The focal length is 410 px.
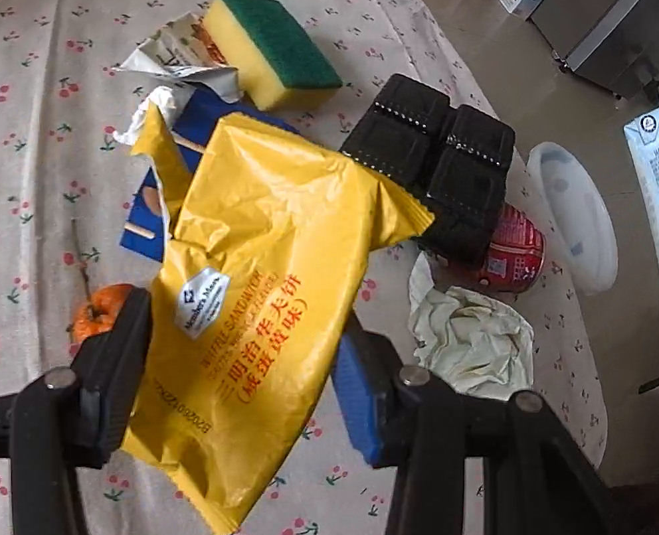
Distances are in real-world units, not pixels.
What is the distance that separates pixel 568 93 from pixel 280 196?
5.478 ft

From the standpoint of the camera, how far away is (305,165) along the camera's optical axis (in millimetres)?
109

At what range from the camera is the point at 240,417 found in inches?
4.03

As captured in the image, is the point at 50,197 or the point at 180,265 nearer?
the point at 180,265

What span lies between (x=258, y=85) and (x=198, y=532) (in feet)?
0.787

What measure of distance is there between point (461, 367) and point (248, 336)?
0.141 m

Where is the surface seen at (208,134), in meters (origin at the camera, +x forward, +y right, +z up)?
(0.204, -0.064, 0.071)

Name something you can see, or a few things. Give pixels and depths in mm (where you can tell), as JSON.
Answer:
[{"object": "red cup", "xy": [514, 251], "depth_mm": 252}, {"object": "silver foil wrapper", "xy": [172, 60], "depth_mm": 213}, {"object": "black tray", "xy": [444, 159], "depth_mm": 229}, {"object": "blue wrapper", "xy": [186, 152]}, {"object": "crumpled tissue", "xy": [471, 331], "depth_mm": 202}, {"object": "yellow snack wrapper", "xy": [265, 283], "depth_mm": 107}]

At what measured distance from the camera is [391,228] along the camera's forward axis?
10.6cm

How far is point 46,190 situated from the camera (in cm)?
16.8

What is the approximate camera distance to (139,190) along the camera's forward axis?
17.6 cm

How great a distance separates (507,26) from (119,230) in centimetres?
163.0

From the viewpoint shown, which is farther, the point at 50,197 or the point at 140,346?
the point at 50,197

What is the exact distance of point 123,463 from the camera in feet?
0.501

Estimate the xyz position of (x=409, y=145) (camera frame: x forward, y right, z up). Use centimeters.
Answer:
(22.9, 4.9, 6.9)

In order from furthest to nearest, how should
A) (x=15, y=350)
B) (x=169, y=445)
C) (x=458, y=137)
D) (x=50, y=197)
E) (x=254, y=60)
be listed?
(x=458, y=137) → (x=254, y=60) → (x=50, y=197) → (x=15, y=350) → (x=169, y=445)

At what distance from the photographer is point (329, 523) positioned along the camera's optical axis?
0.185 m

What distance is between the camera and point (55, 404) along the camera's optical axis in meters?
0.064
